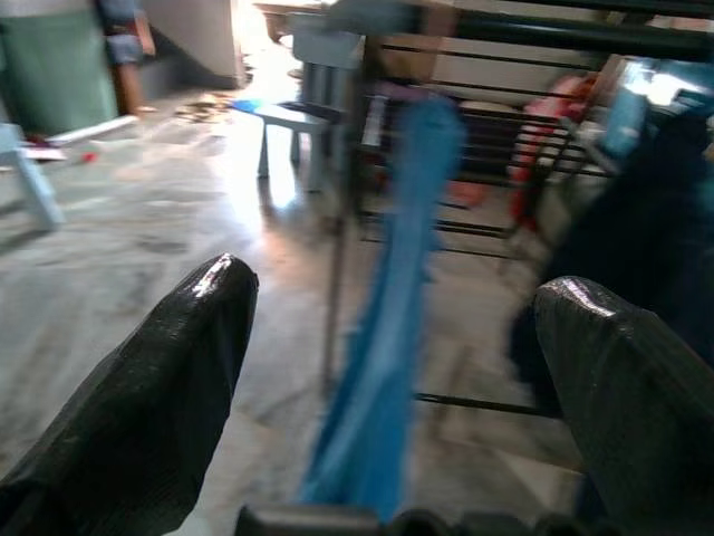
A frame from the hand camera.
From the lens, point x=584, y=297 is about 87 mm away.
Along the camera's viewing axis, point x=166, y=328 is 69 mm out.
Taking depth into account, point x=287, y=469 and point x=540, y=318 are 919 mm apart.
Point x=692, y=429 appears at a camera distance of 62 mm.
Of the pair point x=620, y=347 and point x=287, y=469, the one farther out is point x=287, y=469.
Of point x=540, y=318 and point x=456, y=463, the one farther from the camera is point x=456, y=463.
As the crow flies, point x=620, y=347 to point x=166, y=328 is 72 mm.
